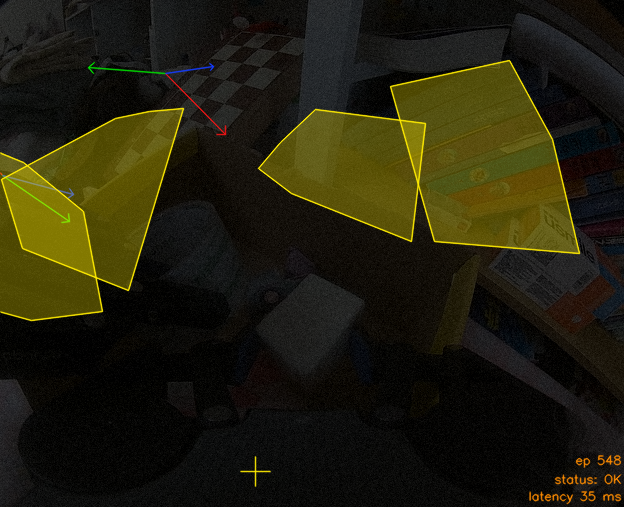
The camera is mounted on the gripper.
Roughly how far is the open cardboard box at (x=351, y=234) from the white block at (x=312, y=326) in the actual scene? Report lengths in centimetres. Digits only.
8.8
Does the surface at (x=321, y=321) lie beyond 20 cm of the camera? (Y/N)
N
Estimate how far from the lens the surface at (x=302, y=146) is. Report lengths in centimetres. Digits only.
27.3
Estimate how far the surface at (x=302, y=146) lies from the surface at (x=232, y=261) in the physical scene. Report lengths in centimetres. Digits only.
17.7
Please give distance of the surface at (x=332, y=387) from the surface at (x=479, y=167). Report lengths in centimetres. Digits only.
25.7
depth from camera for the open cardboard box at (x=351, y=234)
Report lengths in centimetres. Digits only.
20.3
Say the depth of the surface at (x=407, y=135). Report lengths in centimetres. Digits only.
28.6
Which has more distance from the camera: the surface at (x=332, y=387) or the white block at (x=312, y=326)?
surface at (x=332, y=387)
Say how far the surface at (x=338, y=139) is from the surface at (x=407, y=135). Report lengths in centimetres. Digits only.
8.8
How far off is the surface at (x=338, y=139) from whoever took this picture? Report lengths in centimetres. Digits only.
25.9
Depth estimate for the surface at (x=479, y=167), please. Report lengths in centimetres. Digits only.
25.0
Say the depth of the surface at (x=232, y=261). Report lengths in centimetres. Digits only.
14.2
